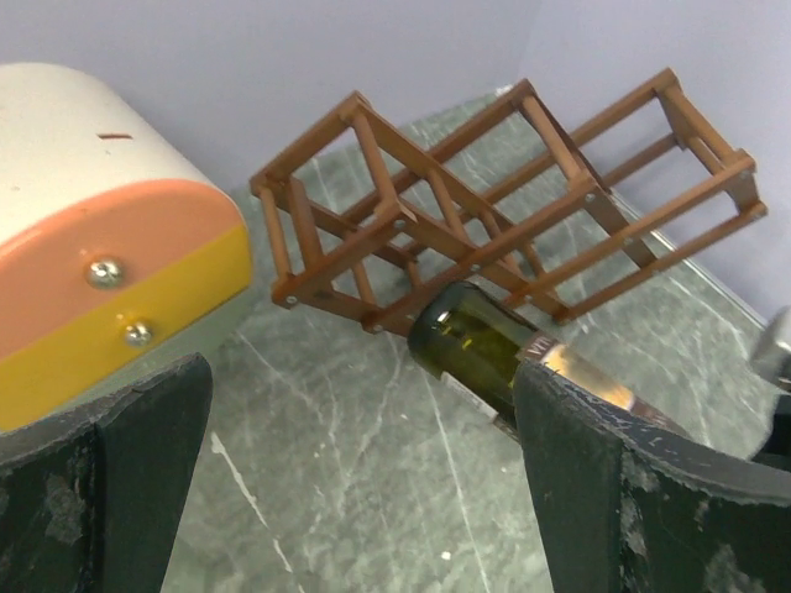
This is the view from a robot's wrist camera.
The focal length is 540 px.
Must the end effector translate rightward to align with the wine bottle @ (x=473, y=339)?
A: Yes
B: No
-> A
What's the along-axis gap between the gripper tips and the wine bottle @ (x=473, y=339)?
A: 14 cm
B: 6 cm
C: 3 cm
-> A
